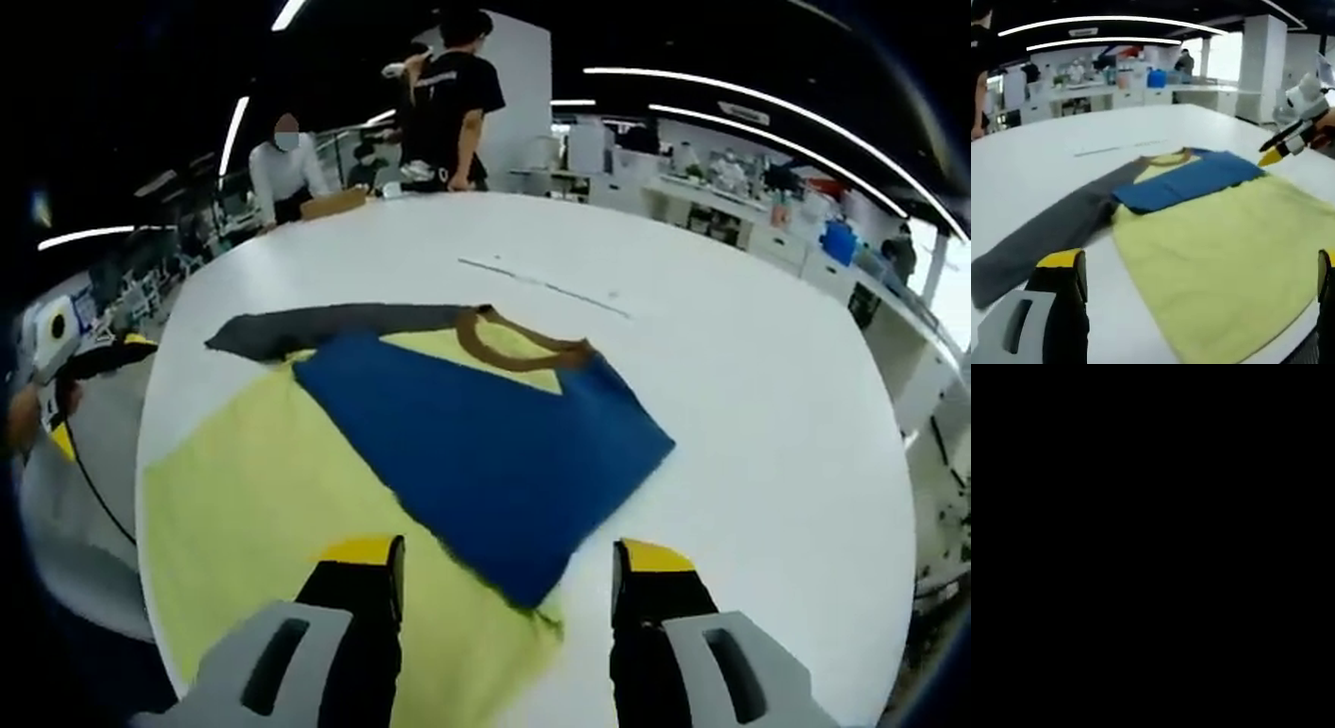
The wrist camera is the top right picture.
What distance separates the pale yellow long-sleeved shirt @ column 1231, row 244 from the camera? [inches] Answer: 9.7 in
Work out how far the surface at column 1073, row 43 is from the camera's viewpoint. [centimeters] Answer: 468.7 cm
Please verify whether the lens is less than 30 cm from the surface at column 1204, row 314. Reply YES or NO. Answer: YES
